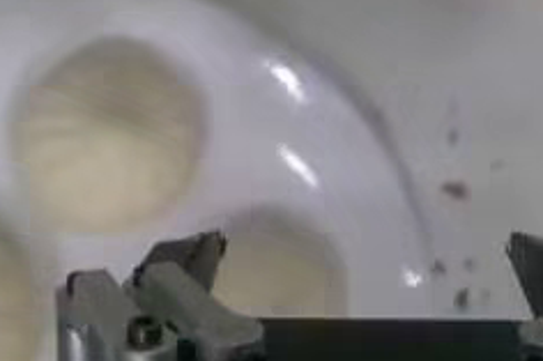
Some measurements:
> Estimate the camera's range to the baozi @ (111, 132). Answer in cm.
30.5 centimetres
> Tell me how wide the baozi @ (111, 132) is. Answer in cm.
8.6 centimetres
